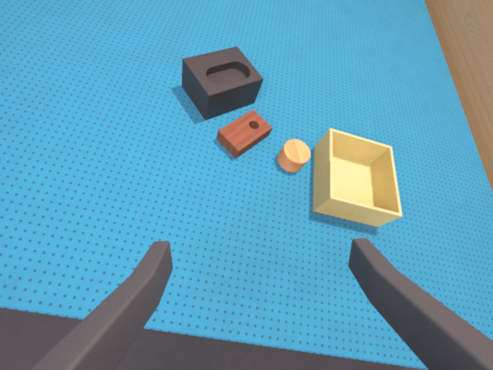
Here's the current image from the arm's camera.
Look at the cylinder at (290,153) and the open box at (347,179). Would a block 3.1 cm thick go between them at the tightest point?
No.
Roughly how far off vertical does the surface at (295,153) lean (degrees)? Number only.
90
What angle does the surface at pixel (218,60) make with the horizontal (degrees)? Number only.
1
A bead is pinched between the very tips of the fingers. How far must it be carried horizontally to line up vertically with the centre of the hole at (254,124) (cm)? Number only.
21.9
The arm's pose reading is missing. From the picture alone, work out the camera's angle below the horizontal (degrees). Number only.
60
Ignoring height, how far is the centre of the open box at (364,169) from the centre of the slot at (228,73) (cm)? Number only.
23.5
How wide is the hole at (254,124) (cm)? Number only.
1.5
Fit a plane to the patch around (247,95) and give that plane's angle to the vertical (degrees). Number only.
0
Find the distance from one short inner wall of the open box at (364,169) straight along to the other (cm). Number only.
10.8
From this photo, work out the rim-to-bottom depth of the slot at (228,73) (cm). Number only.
1.2
